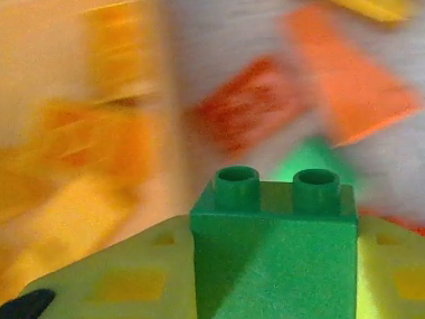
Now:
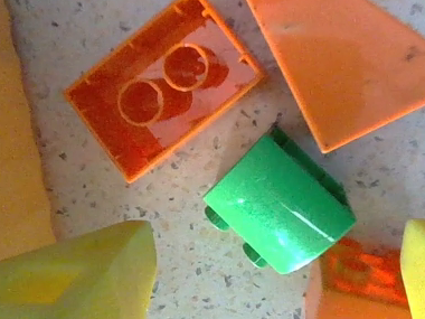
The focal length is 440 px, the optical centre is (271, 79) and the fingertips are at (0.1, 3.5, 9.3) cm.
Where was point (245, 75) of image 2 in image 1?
[298, 105]
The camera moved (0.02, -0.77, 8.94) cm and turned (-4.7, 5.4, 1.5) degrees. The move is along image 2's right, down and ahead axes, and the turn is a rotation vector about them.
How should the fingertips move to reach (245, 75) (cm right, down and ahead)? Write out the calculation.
Same point in image 1: (298, 105)
Lens distortion: too large to triangulate
Depth by eye ≈ 13.3 cm
Right of the camera = (x - centre x) * depth / focal length = (245 - 271) * 13.3 / 440 = -0.8 cm
Down from the camera = (y - centre y) * depth / focal length = (75 - 79) * 13.3 / 440 = -0.1 cm
From the fingertips = (right, down, depth) - fingertips = (-0.8, -0.1, 13.3) - (0.1, 3.5, 9.3) = (-0.9, -3.6, 4.0) cm
Between the fingers? no
